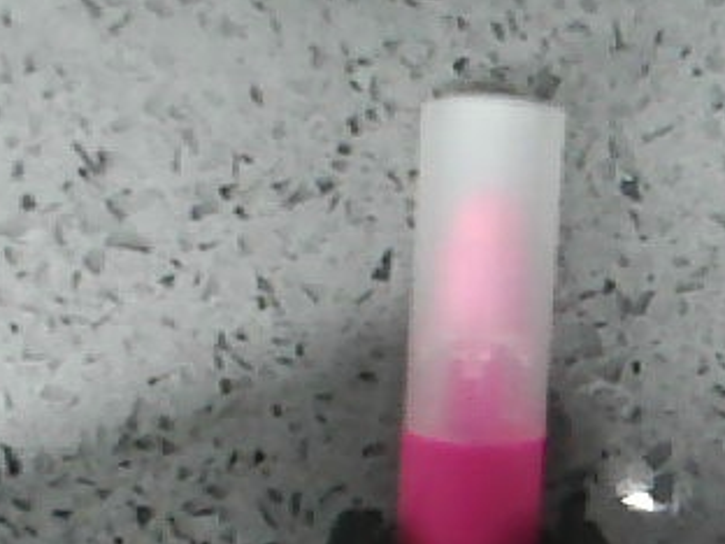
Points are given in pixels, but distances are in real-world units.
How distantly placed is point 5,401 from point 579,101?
0.071 meters

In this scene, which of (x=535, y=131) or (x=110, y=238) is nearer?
(x=535, y=131)

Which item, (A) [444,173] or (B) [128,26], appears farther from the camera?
(B) [128,26]

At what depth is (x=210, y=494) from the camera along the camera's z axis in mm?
128

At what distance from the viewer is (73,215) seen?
0.423ft

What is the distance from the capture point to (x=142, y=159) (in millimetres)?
128

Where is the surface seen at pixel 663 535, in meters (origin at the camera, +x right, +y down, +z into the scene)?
(0.034, 0.030, 0.126)

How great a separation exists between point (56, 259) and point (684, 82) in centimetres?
7.2

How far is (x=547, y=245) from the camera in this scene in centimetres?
10.8

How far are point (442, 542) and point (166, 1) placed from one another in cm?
6.6

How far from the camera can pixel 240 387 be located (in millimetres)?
128

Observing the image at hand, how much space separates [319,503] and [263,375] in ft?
0.051

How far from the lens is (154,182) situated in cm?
12.8

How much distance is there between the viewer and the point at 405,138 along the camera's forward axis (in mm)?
127

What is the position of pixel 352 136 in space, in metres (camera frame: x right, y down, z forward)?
(-0.001, -0.015, 0.127)

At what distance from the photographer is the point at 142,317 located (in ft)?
0.422

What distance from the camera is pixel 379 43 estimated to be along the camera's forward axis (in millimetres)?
127

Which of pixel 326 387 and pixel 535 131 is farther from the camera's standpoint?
pixel 326 387

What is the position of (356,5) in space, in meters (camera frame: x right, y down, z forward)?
(-0.001, -0.029, 0.127)
